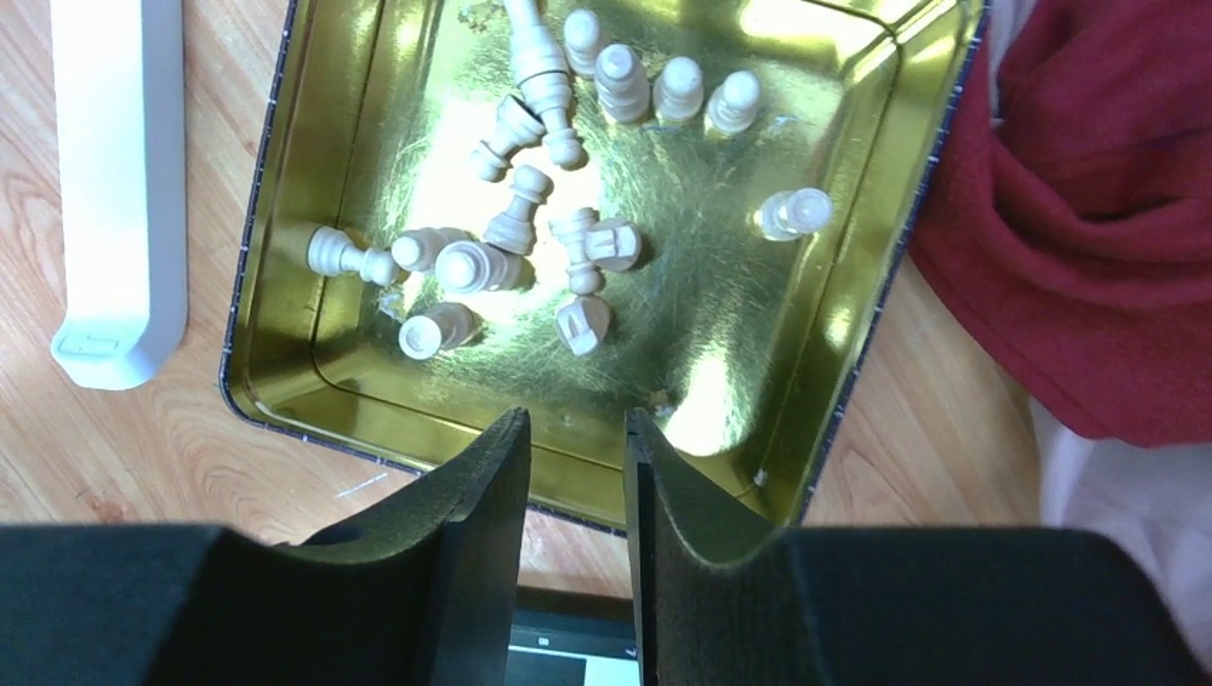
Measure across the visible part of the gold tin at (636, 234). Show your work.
Actual span ≈ 17.2 cm
Endpoints: (261, 162), (887, 283)
Span in pixels = √((887 − 261)² + (283 − 162)²) = 638 px
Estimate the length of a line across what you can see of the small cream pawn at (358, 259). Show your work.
Actual span ≈ 2.9 cm
Endpoints: (309, 247), (398, 269)
Span in pixels = √((398 − 309)² + (269 − 247)²) = 92 px
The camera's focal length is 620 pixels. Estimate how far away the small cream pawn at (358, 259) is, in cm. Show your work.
Depth = focal length × actual span ÷ span in pixels = 620 × 2.9 ÷ 92 = 19.5 cm
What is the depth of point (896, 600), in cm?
3.1
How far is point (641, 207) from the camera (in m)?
0.210
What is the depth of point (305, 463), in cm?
23.5
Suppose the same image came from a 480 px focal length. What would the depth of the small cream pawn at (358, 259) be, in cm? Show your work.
Depth = focal length × actual span ÷ span in pixels = 480 × 2.9 ÷ 92 = 15.1 cm
